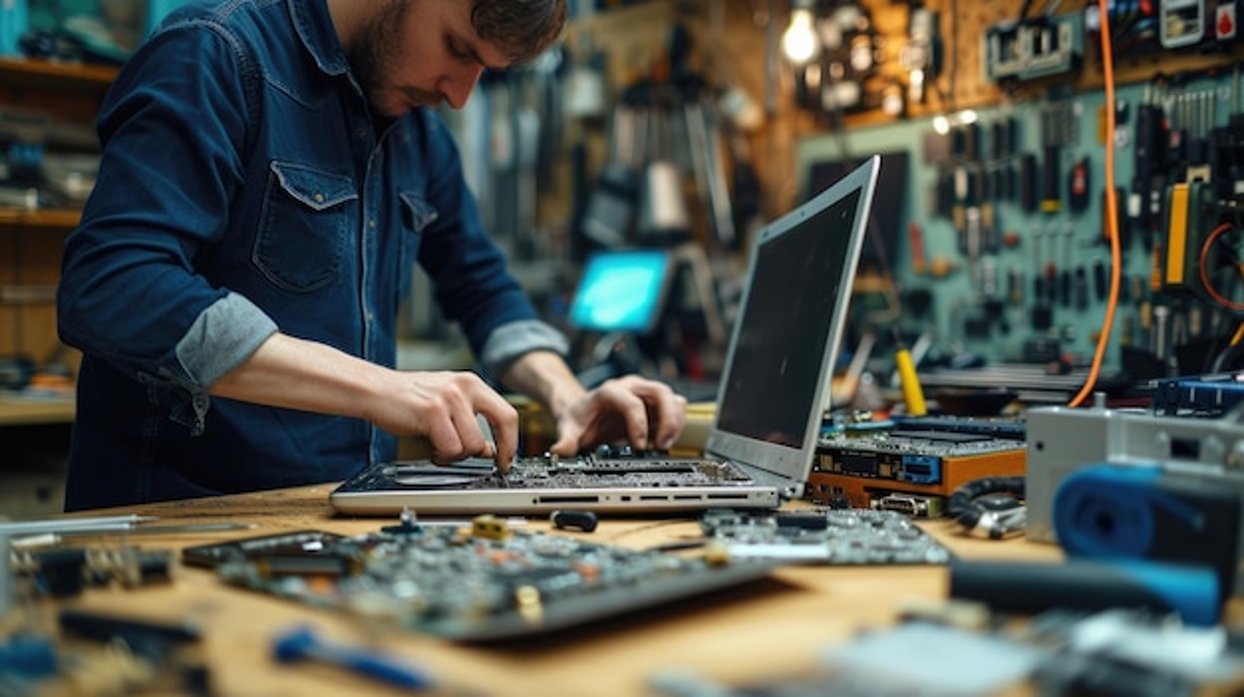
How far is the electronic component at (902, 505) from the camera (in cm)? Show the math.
Opposite edges: (870, 500), (943, 508)
Actual span across the view: about 8.0 cm
Apparent span = sqrt((943 - 870)^2 + (508 - 500)^2) = 73 px
Focal length: about 1030 px
Distance from the camera = focal length * actual span / apparent span = 1030 * 8.0 / 73 = 112.9 cm
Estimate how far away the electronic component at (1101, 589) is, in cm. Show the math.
Opposite edges: (949, 577), (1220, 596)
Actual span across the view: about 17.9 cm
Apparent span = sqrt((1220 - 949)^2 + (596 - 577)^2) = 272 px
Distance from the camera = focal length * actual span / apparent span = 1030 * 17.9 / 272 = 67.8 cm
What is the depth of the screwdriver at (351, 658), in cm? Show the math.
Opposite edges: (271, 646), (433, 682)
Actual span across the view: about 9.6 cm
Apparent span = sqrt((433 - 271)^2 + (682 - 646)^2) = 166 px
Distance from the camera = focal length * actual span / apparent span = 1030 * 9.6 / 166 = 59.6 cm
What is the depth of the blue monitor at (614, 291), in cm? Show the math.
Opposite edges: (575, 290), (665, 290)
Actual span across the view: about 30.9 cm
Apparent span = 665 - 575 = 90 px
Distance from the camera = focal length * actual span / apparent span = 1030 * 30.9 / 90 = 353.6 cm
